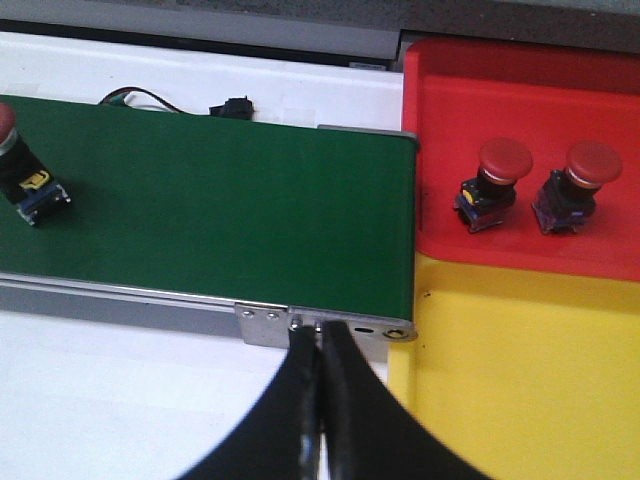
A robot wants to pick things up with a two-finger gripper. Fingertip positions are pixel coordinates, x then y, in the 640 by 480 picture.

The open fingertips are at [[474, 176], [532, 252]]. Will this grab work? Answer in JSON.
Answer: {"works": false, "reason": "finger_hits_object"}

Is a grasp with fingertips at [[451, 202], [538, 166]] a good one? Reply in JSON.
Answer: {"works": true}

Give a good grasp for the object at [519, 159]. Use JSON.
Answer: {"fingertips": [[456, 166], [532, 198]]}

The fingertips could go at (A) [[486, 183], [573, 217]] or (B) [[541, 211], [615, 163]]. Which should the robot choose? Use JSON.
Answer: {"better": "B", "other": "slips"}

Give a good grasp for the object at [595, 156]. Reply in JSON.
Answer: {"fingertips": [[527, 182], [629, 192]]}

